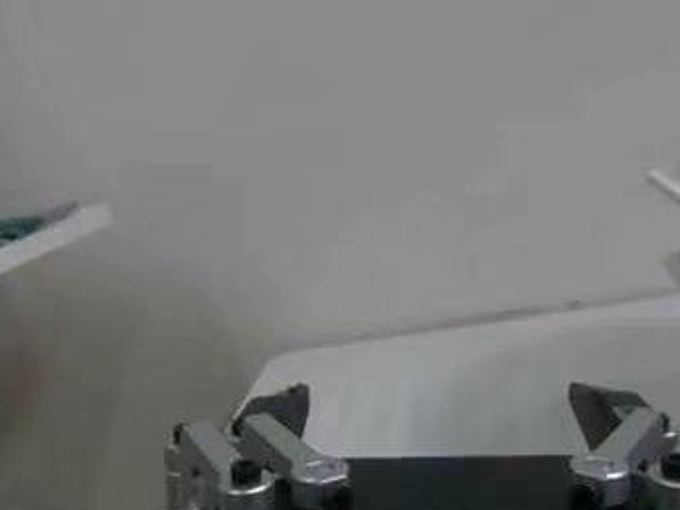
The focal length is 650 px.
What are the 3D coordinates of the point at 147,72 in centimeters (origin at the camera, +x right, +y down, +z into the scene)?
(-20.4, -19.6, 71.6)

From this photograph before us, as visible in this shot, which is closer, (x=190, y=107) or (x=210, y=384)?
(x=190, y=107)

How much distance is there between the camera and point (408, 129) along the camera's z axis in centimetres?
67.6

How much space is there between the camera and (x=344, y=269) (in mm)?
733

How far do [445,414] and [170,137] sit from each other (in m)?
0.423

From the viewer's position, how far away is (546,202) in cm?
66.9

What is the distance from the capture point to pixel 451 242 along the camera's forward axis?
701 millimetres

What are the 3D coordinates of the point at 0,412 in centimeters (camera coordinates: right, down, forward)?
(-42.8, 19.9, 87.4)

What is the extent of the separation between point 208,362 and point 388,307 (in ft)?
0.756

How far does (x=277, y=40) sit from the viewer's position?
0.679m

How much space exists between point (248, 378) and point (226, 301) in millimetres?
99

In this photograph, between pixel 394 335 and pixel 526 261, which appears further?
pixel 394 335

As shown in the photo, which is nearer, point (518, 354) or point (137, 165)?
point (518, 354)

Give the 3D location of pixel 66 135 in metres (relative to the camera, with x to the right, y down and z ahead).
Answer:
(-0.302, -0.134, 0.754)

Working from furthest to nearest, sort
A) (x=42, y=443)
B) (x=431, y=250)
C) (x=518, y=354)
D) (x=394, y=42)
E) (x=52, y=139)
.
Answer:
(x=42, y=443)
(x=52, y=139)
(x=431, y=250)
(x=394, y=42)
(x=518, y=354)

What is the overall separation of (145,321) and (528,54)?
53.0 centimetres

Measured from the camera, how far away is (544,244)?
681mm

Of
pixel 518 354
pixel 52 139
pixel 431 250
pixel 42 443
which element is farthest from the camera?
pixel 42 443

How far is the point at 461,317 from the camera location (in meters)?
0.721

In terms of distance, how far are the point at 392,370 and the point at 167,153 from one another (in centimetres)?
34.4

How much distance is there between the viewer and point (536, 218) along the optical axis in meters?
0.675

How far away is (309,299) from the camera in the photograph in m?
0.751

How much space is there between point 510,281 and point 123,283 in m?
0.449
